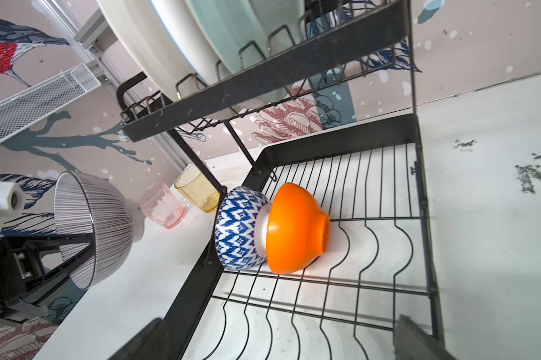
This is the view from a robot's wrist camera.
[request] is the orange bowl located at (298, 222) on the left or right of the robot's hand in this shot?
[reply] right
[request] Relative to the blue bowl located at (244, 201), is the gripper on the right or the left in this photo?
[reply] right
